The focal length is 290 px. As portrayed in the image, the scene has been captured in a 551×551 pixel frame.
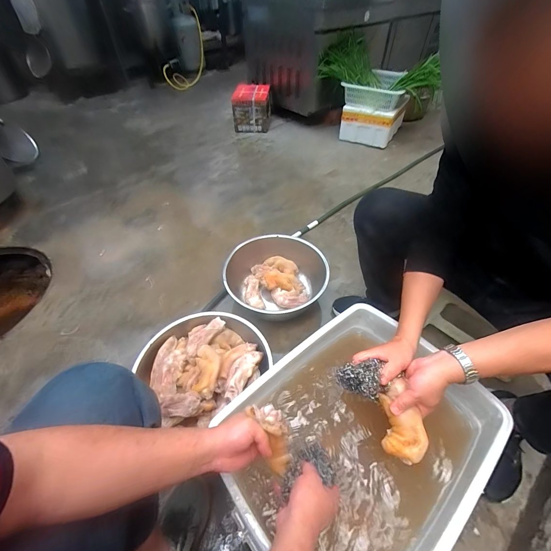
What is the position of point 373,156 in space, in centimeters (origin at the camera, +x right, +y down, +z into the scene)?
(60.9, -74.4, 179.9)

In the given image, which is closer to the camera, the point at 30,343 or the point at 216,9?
the point at 30,343

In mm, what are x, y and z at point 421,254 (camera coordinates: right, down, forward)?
(352, -51, 695)

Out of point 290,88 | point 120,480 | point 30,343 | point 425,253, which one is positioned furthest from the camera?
point 290,88

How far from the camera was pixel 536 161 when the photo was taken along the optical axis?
1.794 ft

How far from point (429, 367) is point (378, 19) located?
7.259 feet

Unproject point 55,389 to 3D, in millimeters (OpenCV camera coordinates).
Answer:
(-328, 170, 426)

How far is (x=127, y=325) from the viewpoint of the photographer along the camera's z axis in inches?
41.50

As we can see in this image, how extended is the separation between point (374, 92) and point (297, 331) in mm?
1512

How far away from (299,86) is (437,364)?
2052 millimetres

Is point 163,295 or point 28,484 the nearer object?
point 28,484

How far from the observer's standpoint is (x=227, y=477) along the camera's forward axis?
19.31 inches

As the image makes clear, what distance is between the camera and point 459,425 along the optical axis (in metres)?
0.644

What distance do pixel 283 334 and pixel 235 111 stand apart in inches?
67.27

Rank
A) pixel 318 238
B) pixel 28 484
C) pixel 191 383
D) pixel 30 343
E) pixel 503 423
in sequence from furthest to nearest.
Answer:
1. pixel 318 238
2. pixel 30 343
3. pixel 191 383
4. pixel 503 423
5. pixel 28 484

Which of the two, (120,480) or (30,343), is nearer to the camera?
(120,480)

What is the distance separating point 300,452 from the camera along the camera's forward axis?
499 millimetres

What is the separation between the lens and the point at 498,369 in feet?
1.614

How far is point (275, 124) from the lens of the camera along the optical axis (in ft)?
6.813

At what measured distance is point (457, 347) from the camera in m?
0.536

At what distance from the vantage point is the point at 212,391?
75.3 centimetres

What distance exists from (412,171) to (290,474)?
1.727 metres

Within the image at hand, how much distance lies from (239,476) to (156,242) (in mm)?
1111
